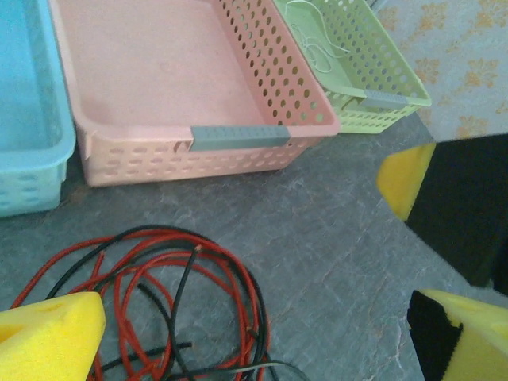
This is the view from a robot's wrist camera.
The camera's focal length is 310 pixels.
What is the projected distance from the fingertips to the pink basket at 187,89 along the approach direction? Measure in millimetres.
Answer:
270 millimetres
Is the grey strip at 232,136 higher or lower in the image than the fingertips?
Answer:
Higher
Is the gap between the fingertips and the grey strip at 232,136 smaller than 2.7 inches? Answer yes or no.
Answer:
No
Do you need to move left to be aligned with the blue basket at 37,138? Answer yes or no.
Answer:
Yes
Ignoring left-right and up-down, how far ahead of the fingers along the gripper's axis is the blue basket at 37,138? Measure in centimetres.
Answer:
15.5 centimetres
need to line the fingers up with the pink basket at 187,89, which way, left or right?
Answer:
Left
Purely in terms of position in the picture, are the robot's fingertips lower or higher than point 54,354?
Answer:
Higher
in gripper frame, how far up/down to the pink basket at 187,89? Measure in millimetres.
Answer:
26 millimetres up
